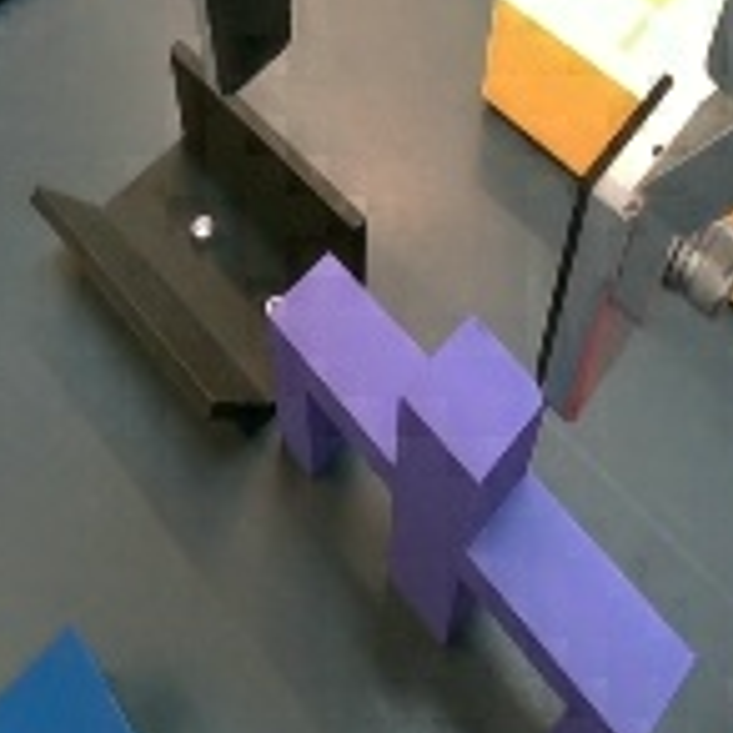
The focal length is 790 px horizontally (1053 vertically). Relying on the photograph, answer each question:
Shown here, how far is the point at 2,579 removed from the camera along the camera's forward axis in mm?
302

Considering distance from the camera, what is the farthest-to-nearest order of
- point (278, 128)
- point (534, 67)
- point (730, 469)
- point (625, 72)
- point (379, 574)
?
point (278, 128) → point (534, 67) → point (625, 72) → point (730, 469) → point (379, 574)

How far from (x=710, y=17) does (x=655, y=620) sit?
251 millimetres

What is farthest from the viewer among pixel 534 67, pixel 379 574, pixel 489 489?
pixel 534 67

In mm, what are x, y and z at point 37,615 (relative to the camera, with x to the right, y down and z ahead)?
(-126, 71, 296)

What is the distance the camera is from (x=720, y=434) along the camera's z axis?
0.336 meters

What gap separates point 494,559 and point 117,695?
145mm

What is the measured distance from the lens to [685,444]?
1.095ft

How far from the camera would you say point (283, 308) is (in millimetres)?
275

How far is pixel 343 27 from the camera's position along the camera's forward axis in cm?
44.3

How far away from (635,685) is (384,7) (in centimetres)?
32.6

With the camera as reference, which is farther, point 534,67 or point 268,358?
point 534,67

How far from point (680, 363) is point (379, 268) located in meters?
0.140

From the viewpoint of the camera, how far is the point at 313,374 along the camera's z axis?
0.267 m

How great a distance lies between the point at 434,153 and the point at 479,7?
0.095 m

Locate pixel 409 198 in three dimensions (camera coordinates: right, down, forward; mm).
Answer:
(21, -63, 389)

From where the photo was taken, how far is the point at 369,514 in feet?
1.040

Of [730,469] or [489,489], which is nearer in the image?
[489,489]

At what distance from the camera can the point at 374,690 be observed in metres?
0.288

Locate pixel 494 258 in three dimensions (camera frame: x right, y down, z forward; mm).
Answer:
(61, -39, 374)

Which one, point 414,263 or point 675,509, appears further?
point 414,263

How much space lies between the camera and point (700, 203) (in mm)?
106

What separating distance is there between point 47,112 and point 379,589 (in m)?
0.262
